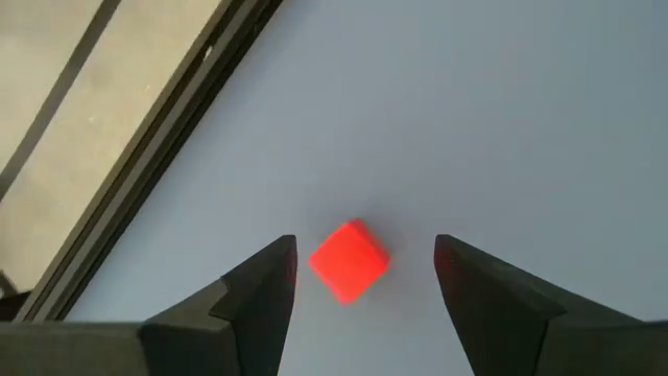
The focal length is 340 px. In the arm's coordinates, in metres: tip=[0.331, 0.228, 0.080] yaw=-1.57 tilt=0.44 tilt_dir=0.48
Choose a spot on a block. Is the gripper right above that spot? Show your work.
Block: at (349, 261)
Where the gripper would land: (387, 230)
Offset right in the picture ≈ -0.018 m
Offset up in the picture ≈ -0.014 m
Picture right, in the arm's axes = (cos(yaw), sin(yaw)) = (cos(-1.57), sin(-1.57)) = (0.001, -1.000)
Picture up, in the arm's axes = (-sin(yaw), cos(yaw)) = (1.000, 0.001)
Move = offset right × picture right + offset up × picture up = -0.018 × (0.001, -1.000) + (-0.014) × (1.000, 0.001) = (-0.014, 0.018) m
New position = tip + move = (0.331, 0.228) + (-0.014, 0.018) = (0.317, 0.246) m
Length of the move = √((-0.014)² + 0.018²) = 0.023 m
Lined up (within 0.02 m)? 0.023 ≥ 0.02, so no
